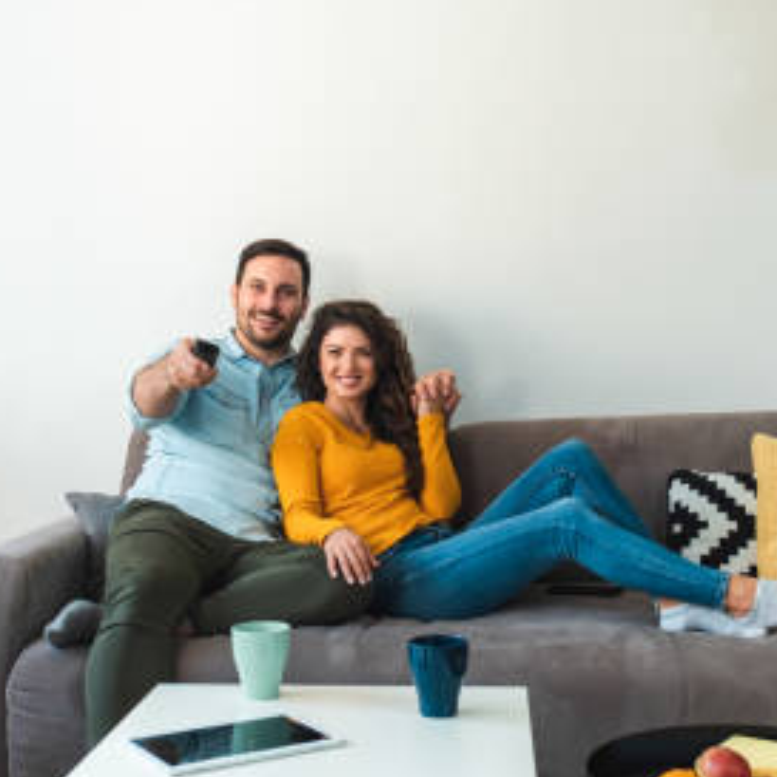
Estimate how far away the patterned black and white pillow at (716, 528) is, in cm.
280.9
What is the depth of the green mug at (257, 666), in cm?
176.7
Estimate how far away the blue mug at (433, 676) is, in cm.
169.9
